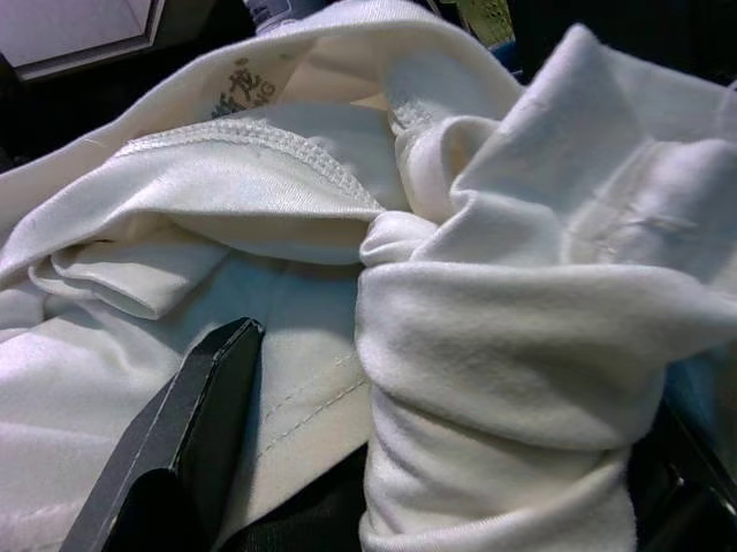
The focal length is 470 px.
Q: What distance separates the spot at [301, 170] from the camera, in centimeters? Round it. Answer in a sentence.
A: It's roughly 9 cm from the lens.
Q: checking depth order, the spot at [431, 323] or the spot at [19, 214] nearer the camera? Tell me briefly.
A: The spot at [431, 323], it seems.
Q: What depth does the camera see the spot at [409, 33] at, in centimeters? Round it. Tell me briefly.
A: Estimated at 9 cm.
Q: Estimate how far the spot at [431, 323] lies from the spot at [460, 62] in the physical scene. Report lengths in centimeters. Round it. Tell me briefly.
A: About 5 cm, straight-line.
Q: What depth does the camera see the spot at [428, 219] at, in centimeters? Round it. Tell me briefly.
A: About 8 cm from the camera.
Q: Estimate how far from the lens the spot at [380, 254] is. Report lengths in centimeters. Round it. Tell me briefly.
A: About 7 cm.
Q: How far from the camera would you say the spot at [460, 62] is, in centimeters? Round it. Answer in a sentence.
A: It's roughly 9 cm from the lens.
